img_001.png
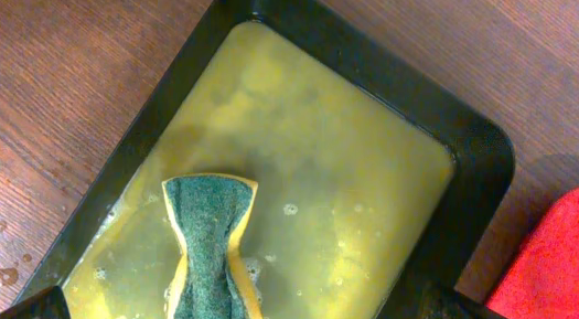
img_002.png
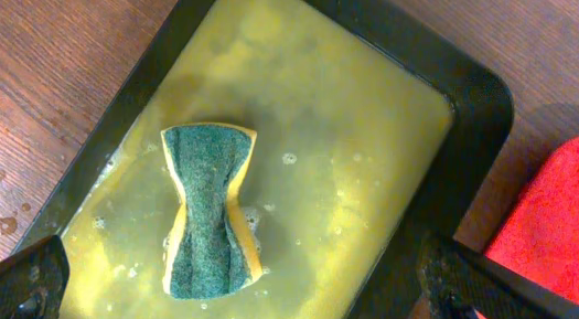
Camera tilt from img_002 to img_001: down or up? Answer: Up.
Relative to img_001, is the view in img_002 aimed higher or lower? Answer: Lower.
